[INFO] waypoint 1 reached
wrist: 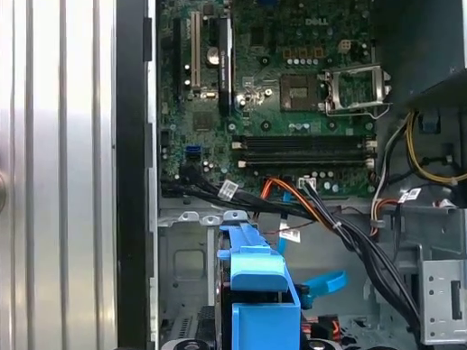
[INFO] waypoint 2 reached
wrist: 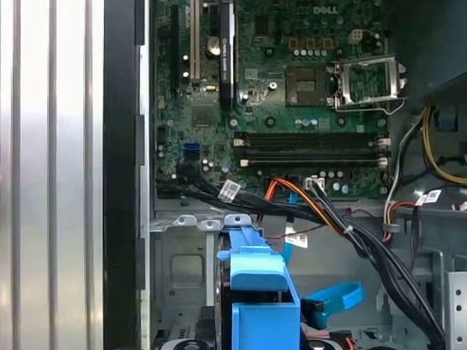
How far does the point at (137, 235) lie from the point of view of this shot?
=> about 214mm
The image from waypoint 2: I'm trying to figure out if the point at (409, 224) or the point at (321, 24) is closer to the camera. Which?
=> the point at (409, 224)
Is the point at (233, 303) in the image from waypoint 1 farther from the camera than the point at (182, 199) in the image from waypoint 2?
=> no
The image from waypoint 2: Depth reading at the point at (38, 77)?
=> about 392mm
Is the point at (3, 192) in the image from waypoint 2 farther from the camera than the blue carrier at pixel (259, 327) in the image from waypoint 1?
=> yes
